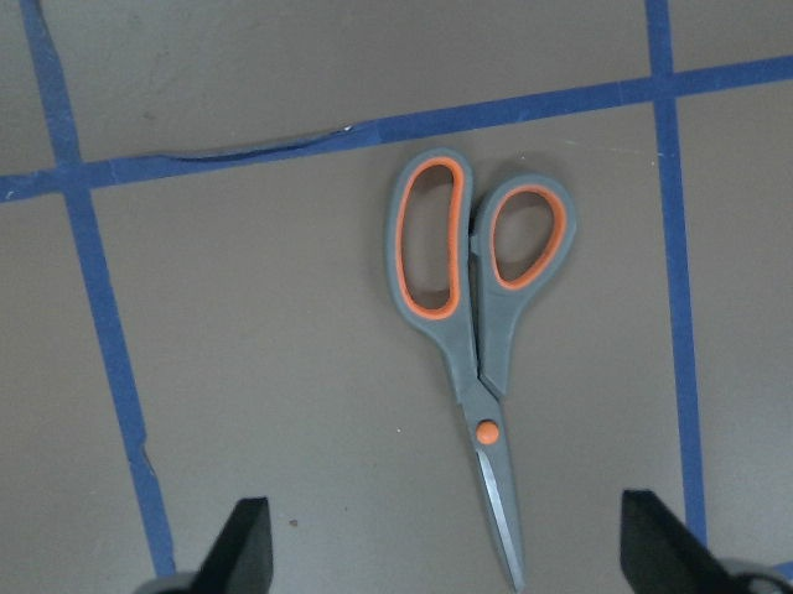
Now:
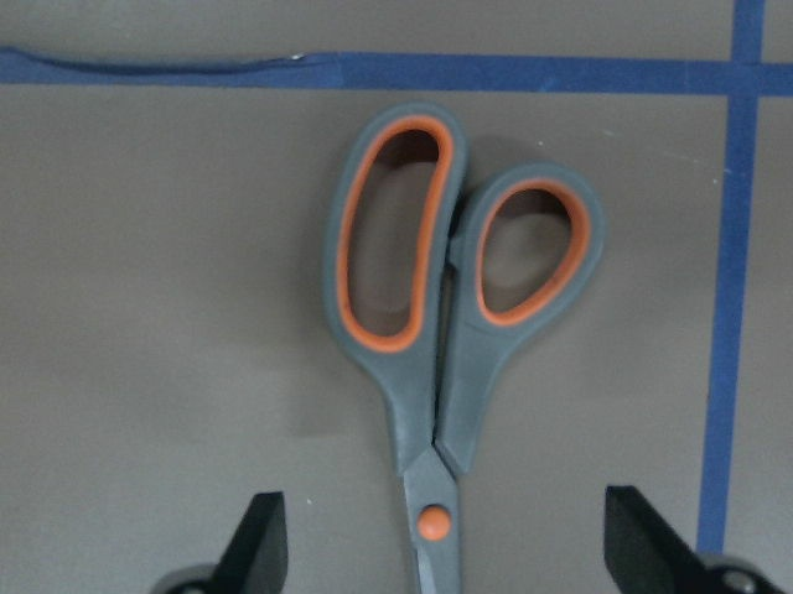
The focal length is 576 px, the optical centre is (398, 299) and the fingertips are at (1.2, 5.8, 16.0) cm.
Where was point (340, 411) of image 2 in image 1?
[410, 364]
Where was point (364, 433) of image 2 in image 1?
[429, 377]
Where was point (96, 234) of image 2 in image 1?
[230, 269]
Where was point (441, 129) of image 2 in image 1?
[453, 163]
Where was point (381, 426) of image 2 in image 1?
[440, 370]
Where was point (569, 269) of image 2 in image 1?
[555, 242]
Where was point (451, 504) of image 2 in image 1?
[497, 418]
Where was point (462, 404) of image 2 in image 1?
[495, 347]
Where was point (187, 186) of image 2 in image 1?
[286, 227]
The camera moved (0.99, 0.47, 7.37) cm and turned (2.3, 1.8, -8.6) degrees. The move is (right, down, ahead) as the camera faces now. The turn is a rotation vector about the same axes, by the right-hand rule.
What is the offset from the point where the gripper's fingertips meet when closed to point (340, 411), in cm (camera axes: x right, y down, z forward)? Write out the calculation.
Match in image 1: (410, 364)
Lens distortion: small
With the camera's turn undone = (410, 364) rotated by (-2.3, -1.8, 8.6) degrees = (380, 387)
Parallax in x = 380 - 340 = 40 px
Pixels from centre = 380 - 398 = -18 px
Depth = (focal length × move right - pixels from centre × move ahead) / parallax = (576 × 0.99 - (-18) × 7.37) / 40 = (570.24 - (-132.66)) / 40 = 702.9 / 40 = 17.6 cm
Right of the camera = (x - centre x) × depth / focal length = (340 - 398) × 17.6 / 576 = -1.8 cm
Down from the camera = (y - centre y) × depth / focal length = (411 - 299) × 17.6 / 576 = 3.4 cm
Offset = (right, down, depth) - fingertips = (-1.8, 3.4, 17.6) - (1.2, 5.8, 16.0) = (-3.0, -2.4, 1.6) cm
Between the fingers? no
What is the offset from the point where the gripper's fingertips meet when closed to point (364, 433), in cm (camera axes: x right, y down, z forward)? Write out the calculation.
Match in image 1: (429, 377)
Lens distortion: small
With the camera's turn undone = (429, 377) rotated by (-2.3, -1.8, 8.6) degrees = (397, 403)
Parallax in x = 397 - 364 = 33 px
Pixels from centre = 397 - 398 = -1 px
Depth = (focal length × move right - pixels from centre × move ahead) / parallax = (576 × 0.99 - (-1) × 7.37) / 33 = (570.24 - (-7.37)) / 33 = 577.61 / 33 = 17.5 cm
Right of the camera = (x - centre x) × depth / focal length = (364 - 398) × 17.5 / 576 = -1.0 cm
Down from the camera = (y - centre y) × depth / focal length = (433 - 299) × 17.5 / 576 = 4.1 cm
Offset = (right, down, depth) - fingertips = (-1.0, 4.1, 17.5) - (1.2, 5.8, 16.0) = (-2.2, -1.7, 1.5) cm
Between the fingers? no
